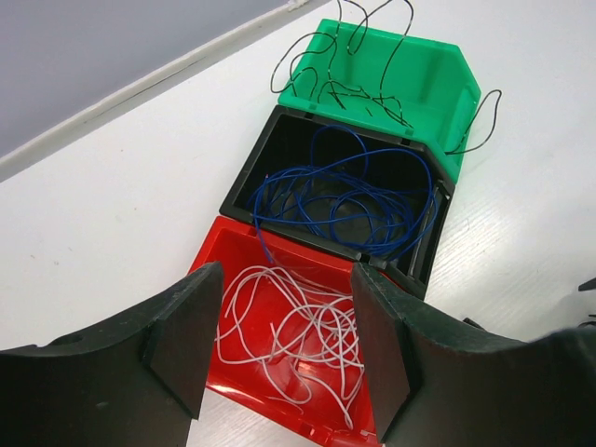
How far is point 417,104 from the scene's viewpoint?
41.7 centimetres

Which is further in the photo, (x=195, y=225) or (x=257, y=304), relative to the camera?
(x=195, y=225)

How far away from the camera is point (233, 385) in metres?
0.250

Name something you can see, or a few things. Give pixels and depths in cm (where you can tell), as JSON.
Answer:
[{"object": "red bin", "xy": [298, 420], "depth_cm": 23.6}, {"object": "green bin", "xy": [428, 88], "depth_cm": 39.4}, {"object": "black bin", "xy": [252, 178], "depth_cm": 31.4}, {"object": "black cables", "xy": [345, 88]}, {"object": "blue cables", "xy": [354, 199]}, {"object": "white cables", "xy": [298, 318]}]

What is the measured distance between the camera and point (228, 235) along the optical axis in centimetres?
29.7

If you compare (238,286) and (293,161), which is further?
(293,161)

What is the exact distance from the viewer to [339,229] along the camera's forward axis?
36.6cm

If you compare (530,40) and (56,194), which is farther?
(530,40)

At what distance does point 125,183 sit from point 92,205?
42 millimetres

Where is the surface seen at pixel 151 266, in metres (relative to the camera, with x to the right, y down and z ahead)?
(-0.151, 0.038, 0.368)

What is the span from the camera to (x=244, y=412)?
1.005 feet

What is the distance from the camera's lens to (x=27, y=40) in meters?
0.376

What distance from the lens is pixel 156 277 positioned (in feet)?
1.191

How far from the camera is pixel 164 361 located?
85 mm

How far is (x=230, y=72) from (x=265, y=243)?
28.6 centimetres

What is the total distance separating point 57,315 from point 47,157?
0.199 metres

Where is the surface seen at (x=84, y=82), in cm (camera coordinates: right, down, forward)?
(-26.5, -17.9, 44.2)

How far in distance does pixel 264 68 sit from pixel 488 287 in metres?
0.364
